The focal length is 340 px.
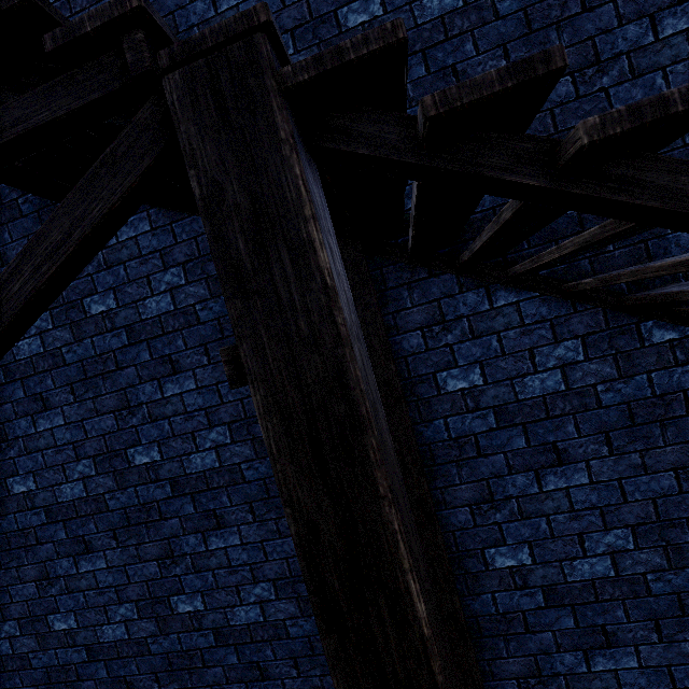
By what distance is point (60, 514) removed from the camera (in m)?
3.51

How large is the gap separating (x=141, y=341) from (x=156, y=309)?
1.13 ft

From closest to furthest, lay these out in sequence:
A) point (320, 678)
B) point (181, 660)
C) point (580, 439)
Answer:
point (580, 439) → point (320, 678) → point (181, 660)

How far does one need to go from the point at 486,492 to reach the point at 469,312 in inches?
57.5

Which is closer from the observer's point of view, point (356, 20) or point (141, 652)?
point (356, 20)

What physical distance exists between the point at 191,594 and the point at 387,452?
3475mm

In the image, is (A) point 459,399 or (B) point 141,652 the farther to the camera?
(B) point 141,652

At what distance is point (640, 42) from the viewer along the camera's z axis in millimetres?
2416

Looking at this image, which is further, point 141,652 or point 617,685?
point 141,652

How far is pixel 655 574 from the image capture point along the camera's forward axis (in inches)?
103

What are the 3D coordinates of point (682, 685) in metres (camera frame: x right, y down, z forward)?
(2.59, 2.61, 2.64)

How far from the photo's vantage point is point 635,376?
8.39 feet

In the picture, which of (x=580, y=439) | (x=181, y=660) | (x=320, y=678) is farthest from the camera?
(x=181, y=660)

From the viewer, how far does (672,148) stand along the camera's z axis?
243cm

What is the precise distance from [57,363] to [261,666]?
3.51 metres

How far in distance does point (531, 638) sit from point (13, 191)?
20.2 ft

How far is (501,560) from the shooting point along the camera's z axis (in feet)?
9.21

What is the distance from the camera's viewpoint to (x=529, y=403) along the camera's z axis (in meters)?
2.69

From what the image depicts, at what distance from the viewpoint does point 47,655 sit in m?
3.66

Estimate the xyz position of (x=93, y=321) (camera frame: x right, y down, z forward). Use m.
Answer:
(-2.41, -0.22, 3.30)

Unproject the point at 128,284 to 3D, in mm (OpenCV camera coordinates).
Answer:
(-2011, -557, 3209)

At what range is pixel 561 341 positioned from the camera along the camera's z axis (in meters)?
2.63

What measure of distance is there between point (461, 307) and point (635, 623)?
2.80 metres
